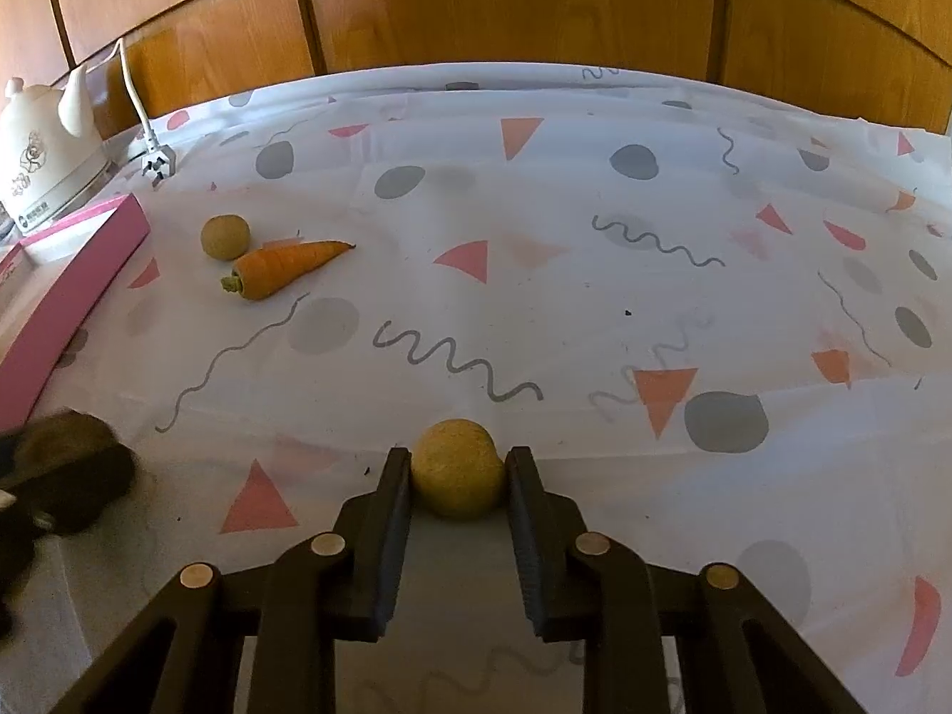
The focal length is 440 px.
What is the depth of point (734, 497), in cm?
10.8
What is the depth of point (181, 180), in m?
0.28
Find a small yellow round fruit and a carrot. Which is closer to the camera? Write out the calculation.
Small yellow round fruit: at (459, 478), depth ≈ 10.7 cm
Carrot: at (287, 267), depth ≈ 18.7 cm
Compare the depths: 10.7 < 18.7
Answer: small yellow round fruit
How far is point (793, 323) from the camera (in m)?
0.15
